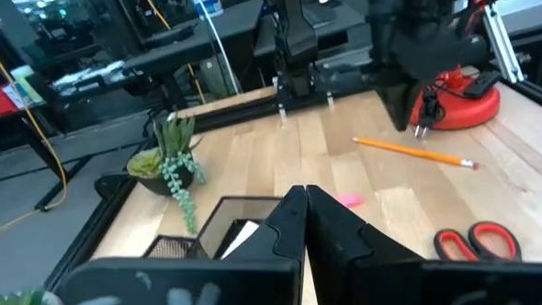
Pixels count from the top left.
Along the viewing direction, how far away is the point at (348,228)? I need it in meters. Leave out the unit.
0.07

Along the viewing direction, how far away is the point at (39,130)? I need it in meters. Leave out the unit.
2.12

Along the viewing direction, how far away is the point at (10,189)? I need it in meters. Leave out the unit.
2.75

